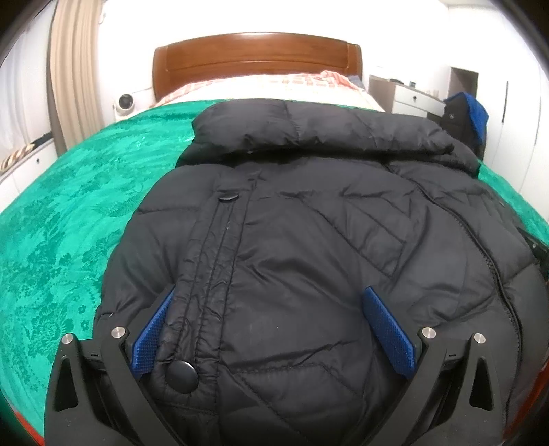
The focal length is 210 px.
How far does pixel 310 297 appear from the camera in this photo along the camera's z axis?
10.2cm

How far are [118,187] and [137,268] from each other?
19.7 cm

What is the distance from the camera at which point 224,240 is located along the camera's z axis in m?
0.12

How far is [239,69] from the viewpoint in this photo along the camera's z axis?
1409 millimetres

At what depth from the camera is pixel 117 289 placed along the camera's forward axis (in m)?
0.09

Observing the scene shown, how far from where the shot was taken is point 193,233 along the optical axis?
125mm

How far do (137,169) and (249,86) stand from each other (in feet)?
4.35

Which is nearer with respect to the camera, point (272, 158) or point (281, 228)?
point (281, 228)

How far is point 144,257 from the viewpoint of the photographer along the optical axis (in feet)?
0.37

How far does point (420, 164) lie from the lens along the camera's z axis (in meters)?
0.23

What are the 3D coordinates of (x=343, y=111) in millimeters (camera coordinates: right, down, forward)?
(105, -171, 267)

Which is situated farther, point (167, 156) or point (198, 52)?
point (198, 52)

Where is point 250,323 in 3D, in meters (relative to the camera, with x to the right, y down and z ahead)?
(-0.010, 0.043, 0.091)

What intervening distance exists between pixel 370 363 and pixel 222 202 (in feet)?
0.46

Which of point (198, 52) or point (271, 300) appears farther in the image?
point (198, 52)

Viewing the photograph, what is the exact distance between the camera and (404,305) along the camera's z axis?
9.7cm

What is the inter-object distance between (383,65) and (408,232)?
7.650 ft
